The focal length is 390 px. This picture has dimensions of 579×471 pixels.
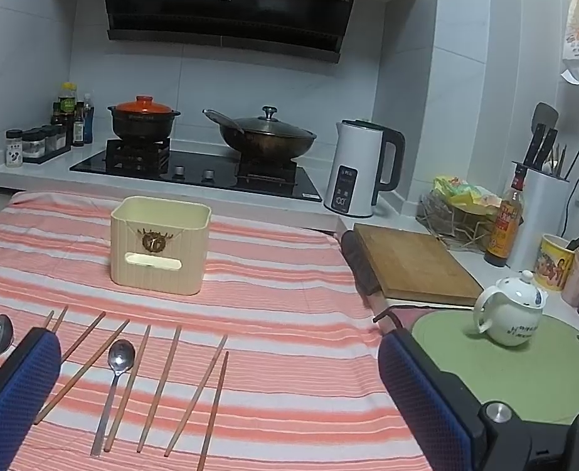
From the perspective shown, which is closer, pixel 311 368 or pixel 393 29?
pixel 311 368

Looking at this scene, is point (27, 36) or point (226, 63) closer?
point (27, 36)

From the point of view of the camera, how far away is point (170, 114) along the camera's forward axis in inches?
45.68

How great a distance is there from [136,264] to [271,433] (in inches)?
14.16

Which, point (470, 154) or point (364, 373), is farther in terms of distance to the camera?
point (470, 154)

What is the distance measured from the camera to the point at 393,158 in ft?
3.236

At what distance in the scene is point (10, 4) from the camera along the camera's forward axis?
766mm

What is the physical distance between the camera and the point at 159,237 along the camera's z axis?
0.586m

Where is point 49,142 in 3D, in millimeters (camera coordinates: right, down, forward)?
(-783, -305, 1069)

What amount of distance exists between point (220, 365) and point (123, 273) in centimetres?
24.7

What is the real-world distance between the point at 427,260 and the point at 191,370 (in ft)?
1.701

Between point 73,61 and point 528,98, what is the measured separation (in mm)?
1634

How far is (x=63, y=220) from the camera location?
793 mm

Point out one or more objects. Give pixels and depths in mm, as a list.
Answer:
- orange-lidded pot [142,120]: 1102 mm

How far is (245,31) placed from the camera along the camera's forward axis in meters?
1.229

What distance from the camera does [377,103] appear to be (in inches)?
55.97

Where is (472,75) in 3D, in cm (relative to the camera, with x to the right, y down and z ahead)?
(56.4, -45.4, 98.8)

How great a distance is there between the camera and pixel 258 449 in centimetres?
37.6
